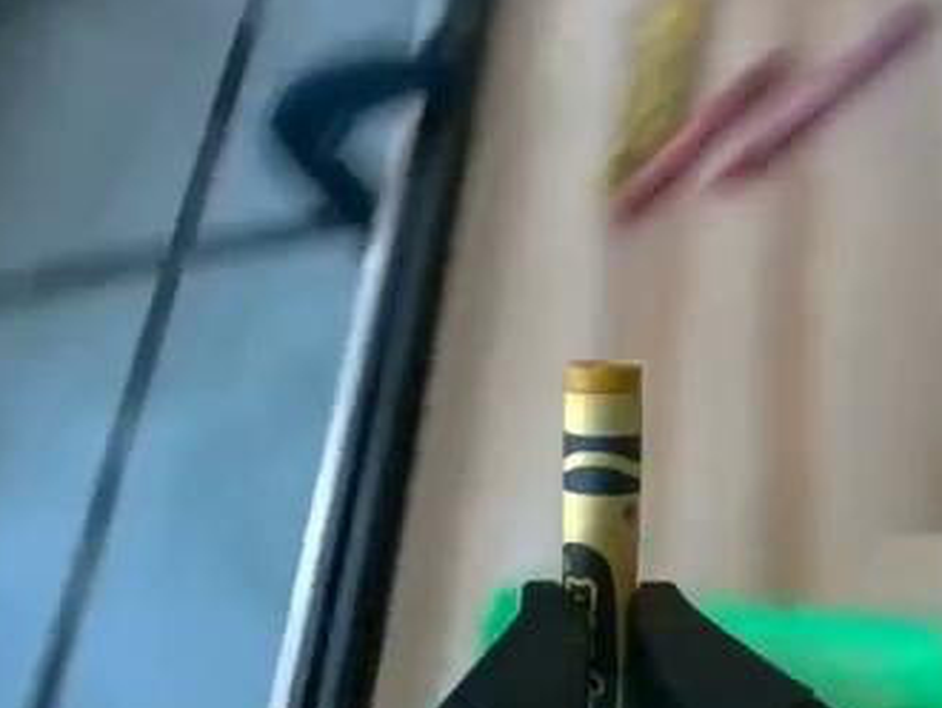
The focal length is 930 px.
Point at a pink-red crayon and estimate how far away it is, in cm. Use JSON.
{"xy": [906, 24], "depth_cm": 30.8}
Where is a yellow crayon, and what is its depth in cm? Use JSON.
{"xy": [603, 446], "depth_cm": 9.9}
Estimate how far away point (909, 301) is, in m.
0.274
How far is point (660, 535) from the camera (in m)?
0.283
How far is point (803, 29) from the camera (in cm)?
32.8
